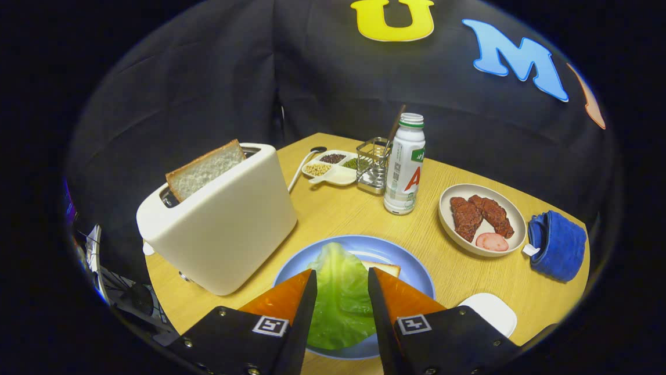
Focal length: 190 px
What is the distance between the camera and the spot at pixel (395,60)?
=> ~44.6cm
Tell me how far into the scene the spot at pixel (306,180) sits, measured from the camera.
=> ~48.1cm
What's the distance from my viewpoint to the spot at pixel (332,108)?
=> ~69.9cm
